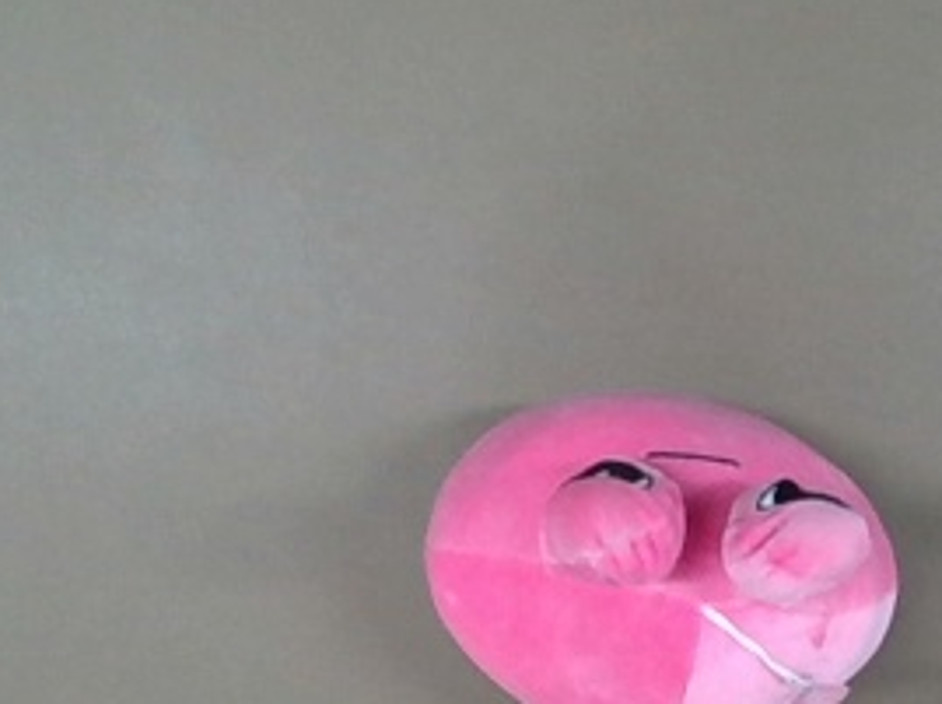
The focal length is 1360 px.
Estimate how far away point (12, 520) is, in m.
0.623
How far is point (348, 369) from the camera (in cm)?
62.0
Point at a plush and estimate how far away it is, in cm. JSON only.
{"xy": [656, 569], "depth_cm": 44.5}
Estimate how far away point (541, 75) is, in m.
0.610
